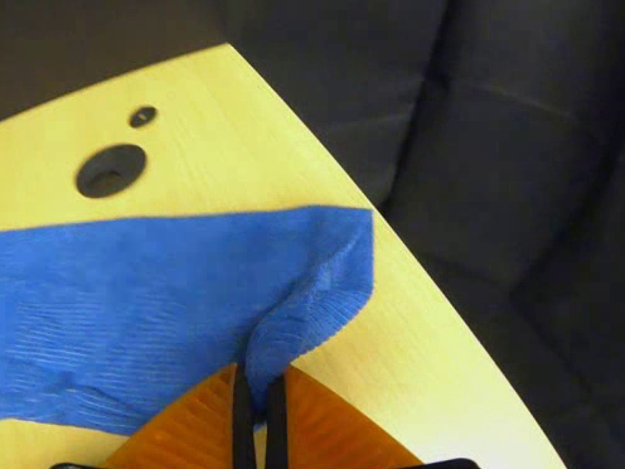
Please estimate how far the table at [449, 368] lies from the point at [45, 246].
22.8 centimeters.
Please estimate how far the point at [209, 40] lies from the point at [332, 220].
26.6 centimeters.
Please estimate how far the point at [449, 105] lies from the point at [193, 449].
56.3 centimeters.
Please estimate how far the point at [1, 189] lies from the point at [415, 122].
56.9 centimeters.
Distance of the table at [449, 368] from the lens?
16.9 centimeters.
